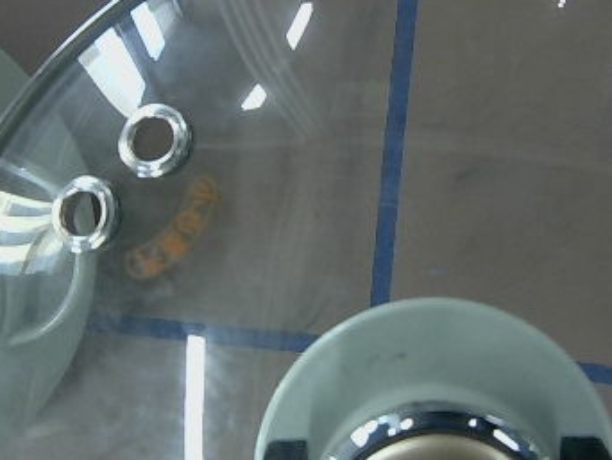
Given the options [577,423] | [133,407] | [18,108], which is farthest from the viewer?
[133,407]

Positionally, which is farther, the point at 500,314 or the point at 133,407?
the point at 133,407

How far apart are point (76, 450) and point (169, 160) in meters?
0.083

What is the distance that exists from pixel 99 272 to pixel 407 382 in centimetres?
11.2

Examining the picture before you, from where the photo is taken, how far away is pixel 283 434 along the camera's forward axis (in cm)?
15.7

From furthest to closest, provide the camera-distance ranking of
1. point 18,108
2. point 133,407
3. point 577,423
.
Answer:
point 133,407, point 18,108, point 577,423

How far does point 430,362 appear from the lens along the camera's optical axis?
0.154 meters

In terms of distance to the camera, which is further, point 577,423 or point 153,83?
point 153,83

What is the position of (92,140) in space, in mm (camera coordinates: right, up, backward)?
(-55, 23, -216)

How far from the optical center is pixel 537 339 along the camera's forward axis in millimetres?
156

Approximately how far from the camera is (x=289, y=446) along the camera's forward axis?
154 mm

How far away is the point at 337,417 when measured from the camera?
15.4cm

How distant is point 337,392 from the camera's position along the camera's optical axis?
0.156 metres

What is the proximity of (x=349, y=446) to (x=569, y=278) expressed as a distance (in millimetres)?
265

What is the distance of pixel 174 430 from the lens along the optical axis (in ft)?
0.827

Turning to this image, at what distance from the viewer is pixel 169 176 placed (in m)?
0.229

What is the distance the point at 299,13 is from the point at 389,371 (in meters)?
0.101

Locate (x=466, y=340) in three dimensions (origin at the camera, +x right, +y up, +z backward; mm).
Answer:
(30, -21, -155)

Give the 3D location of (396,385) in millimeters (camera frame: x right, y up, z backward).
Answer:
(17, -28, -153)

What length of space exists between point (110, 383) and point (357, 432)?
122mm

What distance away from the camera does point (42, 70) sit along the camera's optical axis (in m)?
0.202

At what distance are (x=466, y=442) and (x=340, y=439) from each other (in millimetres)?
23
